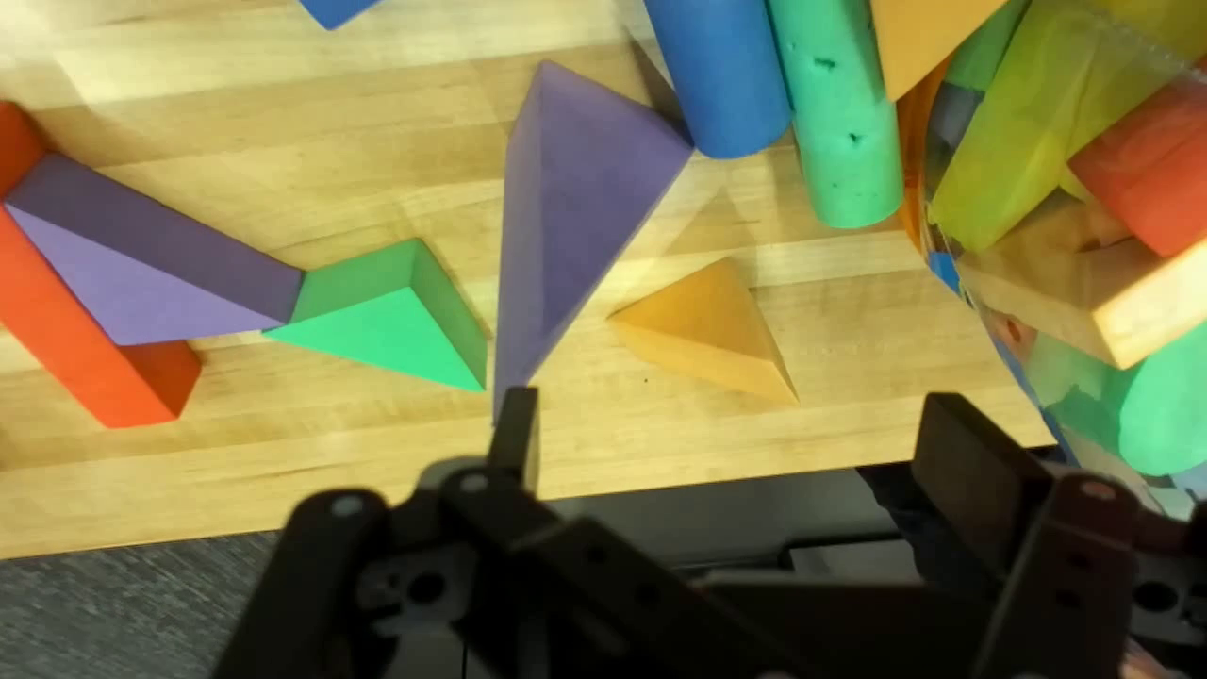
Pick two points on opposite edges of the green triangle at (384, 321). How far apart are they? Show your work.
Real size ~ 5.7 cm
Endpoints: (373, 364), (405, 242)
Size in pixels = sqrt((405 - 373)**2 + (364 - 242)**2) = 126 px
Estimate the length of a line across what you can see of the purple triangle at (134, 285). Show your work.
Real size ~ 5.9 cm
Endpoints: (110, 336), (171, 210)
Size in pixels = sqrt((171 - 110)**2 + (336 - 210)**2) = 140 px
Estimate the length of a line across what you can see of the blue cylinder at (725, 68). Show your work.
Real size ~ 3.7 cm
Endpoints: (673, 83), (777, 55)
Size in pixels = sqrt((777 - 673)**2 + (83 - 55)**2) = 108 px
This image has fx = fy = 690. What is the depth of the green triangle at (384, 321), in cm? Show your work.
Distance = focal length * real size / size in pixels = 690 * 5.7 / 126 = 31.2 cm
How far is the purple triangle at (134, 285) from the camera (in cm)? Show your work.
Distance = focal length * real size / size in pixels = 690 * 5.9 / 140 = 29.1 cm
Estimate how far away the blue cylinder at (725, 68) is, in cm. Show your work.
Distance = focal length * real size / size in pixels = 690 * 3.7 / 108 = 23.6 cm
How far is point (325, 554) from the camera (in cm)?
9.4
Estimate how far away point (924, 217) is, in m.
0.290
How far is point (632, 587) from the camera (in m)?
0.084
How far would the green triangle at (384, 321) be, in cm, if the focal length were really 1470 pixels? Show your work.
Distance = focal length * real size / size in pixels = 1470 * 5.7 / 126 = 66.5 cm
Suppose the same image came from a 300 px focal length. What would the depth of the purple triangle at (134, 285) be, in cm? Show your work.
Distance = focal length * real size / size in pixels = 300 * 5.9 / 140 = 12.6 cm
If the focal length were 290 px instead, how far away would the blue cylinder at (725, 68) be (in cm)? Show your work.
Distance = focal length * real size / size in pixels = 290 * 3.7 / 108 = 9.9 cm
